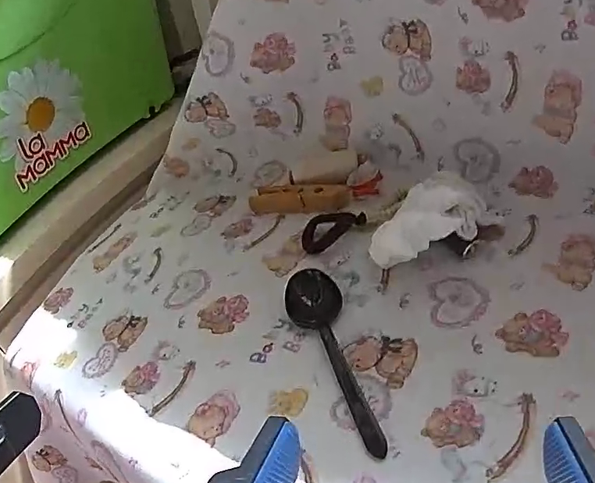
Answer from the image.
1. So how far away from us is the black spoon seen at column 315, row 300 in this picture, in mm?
250mm.
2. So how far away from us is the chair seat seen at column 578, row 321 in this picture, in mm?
196mm.
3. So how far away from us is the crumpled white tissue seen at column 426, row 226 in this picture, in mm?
234mm.
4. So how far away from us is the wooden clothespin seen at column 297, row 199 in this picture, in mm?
334mm.
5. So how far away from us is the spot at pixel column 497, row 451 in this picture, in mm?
160mm.
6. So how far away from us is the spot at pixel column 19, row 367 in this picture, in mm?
301mm.
